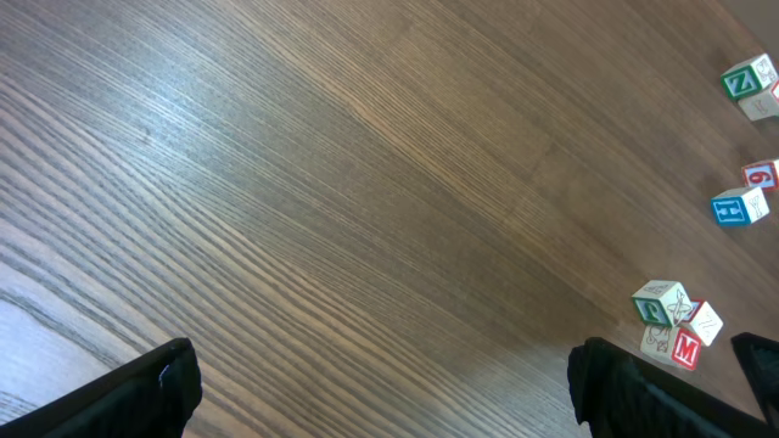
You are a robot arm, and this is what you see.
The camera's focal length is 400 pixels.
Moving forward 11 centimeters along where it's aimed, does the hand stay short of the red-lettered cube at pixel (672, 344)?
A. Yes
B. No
A
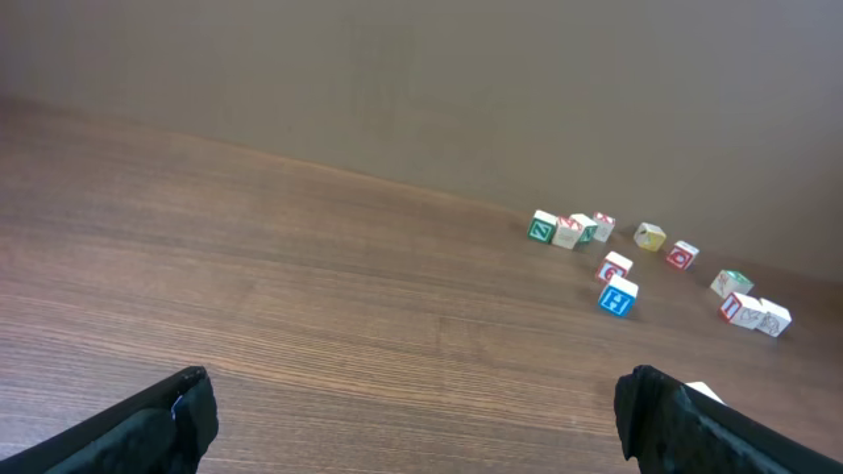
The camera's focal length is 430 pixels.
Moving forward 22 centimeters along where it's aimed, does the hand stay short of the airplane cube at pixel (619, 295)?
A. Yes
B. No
A
